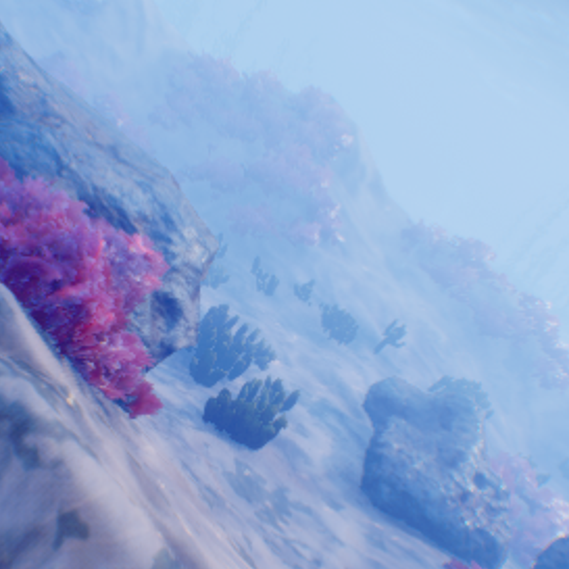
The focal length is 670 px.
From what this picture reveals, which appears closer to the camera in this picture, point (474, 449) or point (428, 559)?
point (428, 559)

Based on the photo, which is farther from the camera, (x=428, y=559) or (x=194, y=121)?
(x=194, y=121)

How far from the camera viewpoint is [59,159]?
7554 mm

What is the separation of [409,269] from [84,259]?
67.0 feet

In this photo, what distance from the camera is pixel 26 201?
647 centimetres

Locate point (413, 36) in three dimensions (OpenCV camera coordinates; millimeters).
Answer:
(13695, -26485, 76688)

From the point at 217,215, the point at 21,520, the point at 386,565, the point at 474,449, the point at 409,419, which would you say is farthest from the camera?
the point at 217,215

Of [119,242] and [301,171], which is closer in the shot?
[119,242]

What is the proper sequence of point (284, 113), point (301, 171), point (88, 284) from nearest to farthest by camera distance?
point (88, 284) < point (301, 171) < point (284, 113)

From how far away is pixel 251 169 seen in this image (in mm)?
22701

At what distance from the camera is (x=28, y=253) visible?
4.60m

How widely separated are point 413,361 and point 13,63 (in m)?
14.3

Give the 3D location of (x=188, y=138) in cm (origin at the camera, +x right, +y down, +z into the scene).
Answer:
(-343, -499, 2373)

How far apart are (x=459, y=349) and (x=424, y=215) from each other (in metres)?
36.6

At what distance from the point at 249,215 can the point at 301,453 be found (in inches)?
453

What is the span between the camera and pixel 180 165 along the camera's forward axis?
902 inches

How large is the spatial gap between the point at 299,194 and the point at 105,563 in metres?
20.3

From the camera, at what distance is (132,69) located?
23589mm

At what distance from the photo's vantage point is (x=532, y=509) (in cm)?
1611

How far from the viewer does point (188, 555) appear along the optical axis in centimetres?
367

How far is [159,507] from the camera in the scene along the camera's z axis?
390cm

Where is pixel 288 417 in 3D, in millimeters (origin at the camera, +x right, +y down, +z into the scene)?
(49, 2523, 12269)

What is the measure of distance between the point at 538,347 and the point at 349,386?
10744 millimetres
